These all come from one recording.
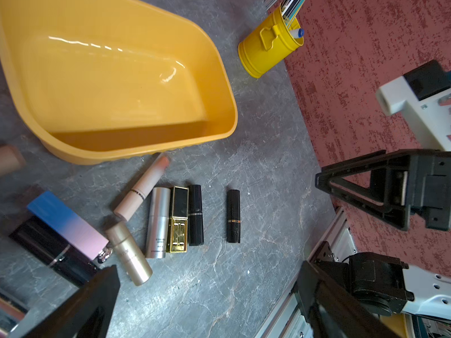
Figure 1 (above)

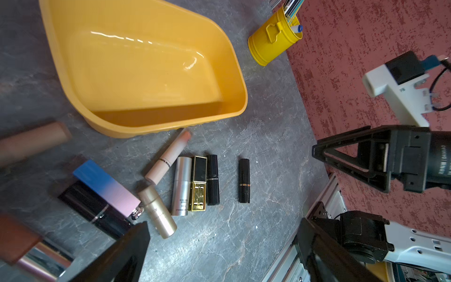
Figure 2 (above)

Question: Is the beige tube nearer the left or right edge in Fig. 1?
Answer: left

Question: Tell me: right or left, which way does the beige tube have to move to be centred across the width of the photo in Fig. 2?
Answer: right

